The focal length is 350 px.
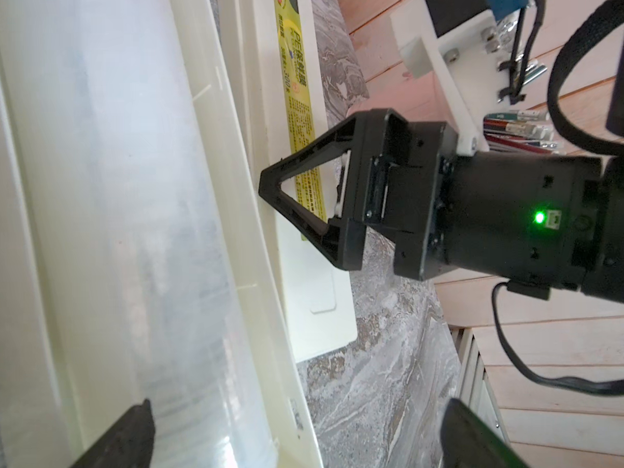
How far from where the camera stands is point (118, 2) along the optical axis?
4.14 inches

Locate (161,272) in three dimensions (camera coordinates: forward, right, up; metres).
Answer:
(0.103, -0.045, -0.011)

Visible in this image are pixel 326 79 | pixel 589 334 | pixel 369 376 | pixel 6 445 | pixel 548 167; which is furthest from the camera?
pixel 589 334

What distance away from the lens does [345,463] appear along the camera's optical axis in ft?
0.874

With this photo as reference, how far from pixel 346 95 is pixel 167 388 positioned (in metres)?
0.343

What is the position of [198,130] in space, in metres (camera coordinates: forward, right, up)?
(0.128, -0.043, 0.037)

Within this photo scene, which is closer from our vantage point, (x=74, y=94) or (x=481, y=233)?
(x=74, y=94)

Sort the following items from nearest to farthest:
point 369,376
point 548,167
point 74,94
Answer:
point 74,94
point 548,167
point 369,376

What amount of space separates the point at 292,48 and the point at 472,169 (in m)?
0.174

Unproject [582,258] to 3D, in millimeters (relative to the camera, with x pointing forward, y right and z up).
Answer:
(144, 107, -9)

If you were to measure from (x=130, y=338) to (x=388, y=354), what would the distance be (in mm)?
292

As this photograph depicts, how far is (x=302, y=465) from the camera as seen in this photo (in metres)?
0.155

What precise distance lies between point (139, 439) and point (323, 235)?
110 mm

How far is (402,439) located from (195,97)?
330 millimetres

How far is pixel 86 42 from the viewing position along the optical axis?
97 mm

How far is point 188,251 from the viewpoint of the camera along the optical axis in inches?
4.37

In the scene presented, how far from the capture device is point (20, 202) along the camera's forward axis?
0.294 ft

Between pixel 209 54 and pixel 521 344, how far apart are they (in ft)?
1.927

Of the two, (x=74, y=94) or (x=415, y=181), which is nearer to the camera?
(x=74, y=94)

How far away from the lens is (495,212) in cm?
15.7

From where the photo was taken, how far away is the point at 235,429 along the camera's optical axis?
11.5 centimetres

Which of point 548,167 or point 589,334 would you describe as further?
point 589,334

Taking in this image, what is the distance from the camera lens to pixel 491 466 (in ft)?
0.245
